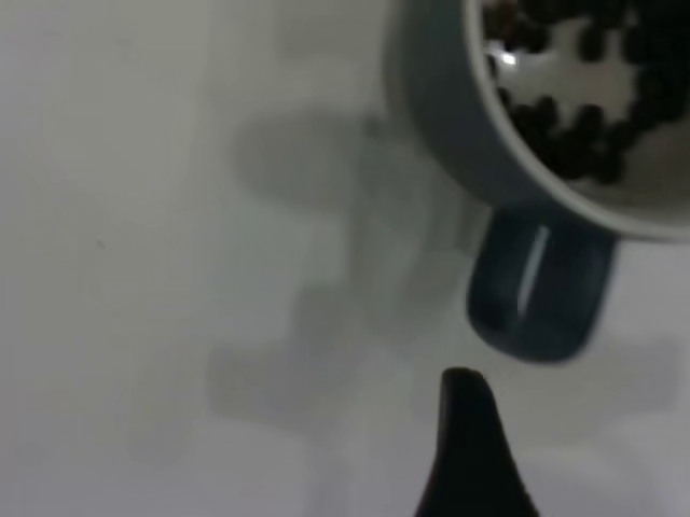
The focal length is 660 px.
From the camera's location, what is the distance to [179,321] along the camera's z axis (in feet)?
0.704

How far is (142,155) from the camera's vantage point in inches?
8.14

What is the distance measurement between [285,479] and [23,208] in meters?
0.122

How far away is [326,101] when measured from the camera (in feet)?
0.665

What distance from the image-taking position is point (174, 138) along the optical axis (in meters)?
0.205

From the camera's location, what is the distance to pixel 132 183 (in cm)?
21.1

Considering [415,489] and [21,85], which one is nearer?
[21,85]

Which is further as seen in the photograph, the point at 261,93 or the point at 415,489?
the point at 415,489

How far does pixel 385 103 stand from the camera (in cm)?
20.3

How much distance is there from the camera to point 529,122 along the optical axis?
209 millimetres

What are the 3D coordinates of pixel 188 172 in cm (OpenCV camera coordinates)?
(-5.1, -2.9, 20.6)

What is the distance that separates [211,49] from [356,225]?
0.069 meters

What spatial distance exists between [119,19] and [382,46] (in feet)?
0.265

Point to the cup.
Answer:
[453, 129]

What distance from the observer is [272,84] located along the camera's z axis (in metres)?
0.202

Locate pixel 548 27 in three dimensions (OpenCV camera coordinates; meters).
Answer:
(0.060, -0.073, 0.204)

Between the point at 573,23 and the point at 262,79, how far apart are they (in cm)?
9.6
